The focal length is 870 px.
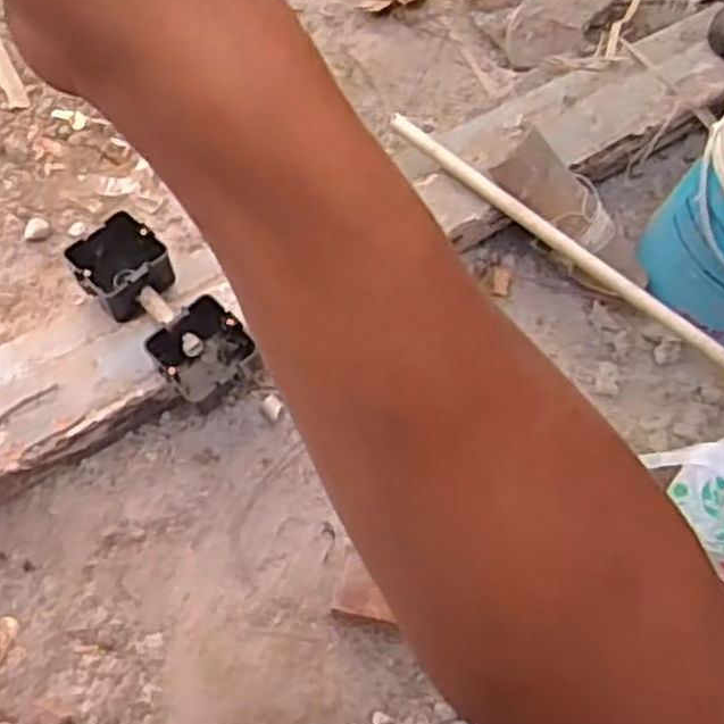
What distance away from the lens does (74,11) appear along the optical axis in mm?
141

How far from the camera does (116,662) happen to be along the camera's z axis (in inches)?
26.95

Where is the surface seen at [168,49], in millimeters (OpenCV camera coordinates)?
(-35, -56, 149)

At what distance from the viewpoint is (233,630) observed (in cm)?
67.4

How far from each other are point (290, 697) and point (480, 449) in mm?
508

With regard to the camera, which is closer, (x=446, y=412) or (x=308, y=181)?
(x=308, y=181)

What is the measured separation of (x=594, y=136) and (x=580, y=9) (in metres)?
0.248

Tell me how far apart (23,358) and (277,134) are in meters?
0.617

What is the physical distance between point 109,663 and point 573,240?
516 millimetres

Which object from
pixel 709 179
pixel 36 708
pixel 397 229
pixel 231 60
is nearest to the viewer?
pixel 231 60

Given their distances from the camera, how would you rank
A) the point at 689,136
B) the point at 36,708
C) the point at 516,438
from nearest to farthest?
the point at 516,438 < the point at 36,708 < the point at 689,136

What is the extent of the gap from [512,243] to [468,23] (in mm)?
321

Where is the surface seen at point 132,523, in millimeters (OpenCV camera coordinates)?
(-184, 127, 710)

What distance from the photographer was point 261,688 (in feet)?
2.154

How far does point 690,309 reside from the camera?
32.17 inches

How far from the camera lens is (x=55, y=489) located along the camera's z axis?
0.716 metres

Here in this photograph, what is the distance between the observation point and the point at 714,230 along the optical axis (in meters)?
0.729

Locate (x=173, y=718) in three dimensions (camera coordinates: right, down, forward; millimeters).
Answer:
(-139, 259, 668)

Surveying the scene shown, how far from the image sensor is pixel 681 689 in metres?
0.236

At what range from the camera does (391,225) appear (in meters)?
0.179

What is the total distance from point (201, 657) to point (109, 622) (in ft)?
0.261

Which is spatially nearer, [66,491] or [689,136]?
[66,491]
